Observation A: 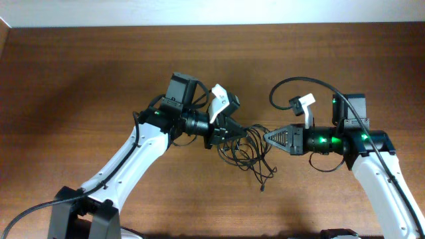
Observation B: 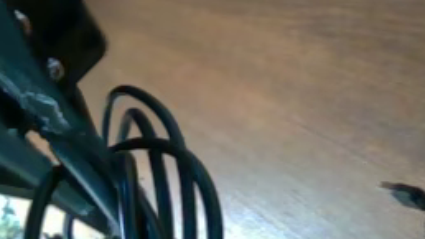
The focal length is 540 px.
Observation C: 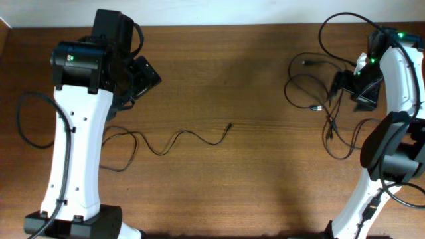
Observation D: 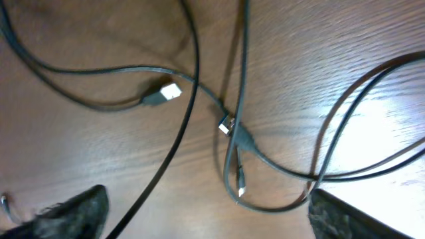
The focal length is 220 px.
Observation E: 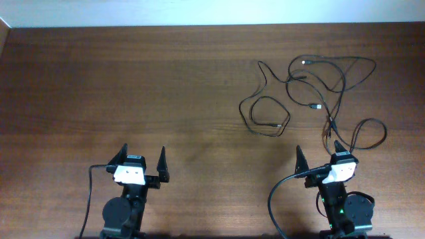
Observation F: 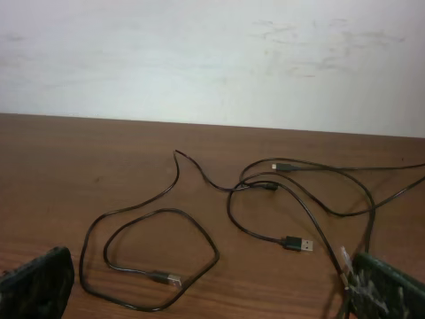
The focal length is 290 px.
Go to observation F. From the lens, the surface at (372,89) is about 55.4 cm away.
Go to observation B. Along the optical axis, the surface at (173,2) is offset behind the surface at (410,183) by 26.7 cm.
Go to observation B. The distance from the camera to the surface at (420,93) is 31.2 cm.
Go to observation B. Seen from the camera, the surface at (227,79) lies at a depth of 46.0 cm.
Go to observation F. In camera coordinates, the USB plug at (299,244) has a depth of 32.6 cm.
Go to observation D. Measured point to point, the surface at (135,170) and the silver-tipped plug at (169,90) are 11.1 cm apart.
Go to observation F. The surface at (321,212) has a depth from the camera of 38.0 cm.
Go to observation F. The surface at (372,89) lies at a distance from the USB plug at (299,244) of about 38.9 cm.
